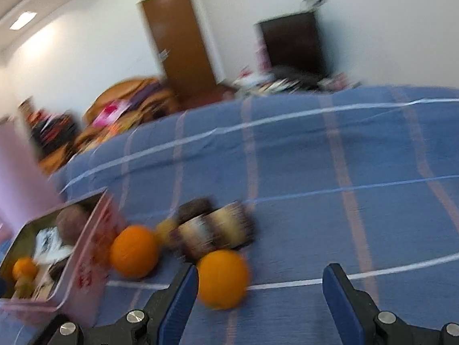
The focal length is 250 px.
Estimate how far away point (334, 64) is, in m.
1.335
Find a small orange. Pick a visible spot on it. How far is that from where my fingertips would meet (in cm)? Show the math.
Where the fingertips would meet: pixel (260, 271), depth ≈ 12.9 cm
Small orange: pixel (223, 271), depth ≈ 15.0 cm
Forward = object depth - fingertip depth = 15.0 - 12.9 = 2.1 cm
Right of the fingertips ≈ -2.3 cm
Down from the fingertips ≈ 0.6 cm
Distance = sqrt(forward^2 + right^2 + down^2) = sqrt(2.1^2 + (-2.3)^2 + 0.6^2) = 3.2 cm
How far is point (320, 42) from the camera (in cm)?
116.8
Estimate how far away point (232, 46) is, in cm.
278.0
